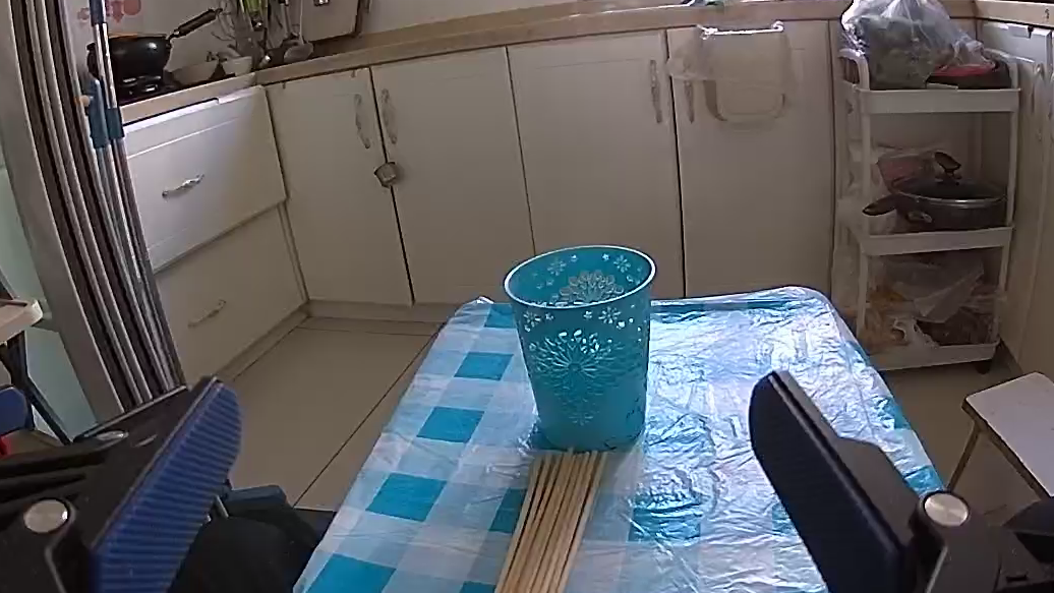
1. how wide the teal perforated basket is (cm)?
I'd estimate 10.8 cm.
2. The teal perforated basket or the white shelf rack @ (860, 103): which one is nearer the camera?
It's the teal perforated basket.
3. Give me a length estimate for the teal perforated basket. [cm]
My estimate is 19.3 cm.
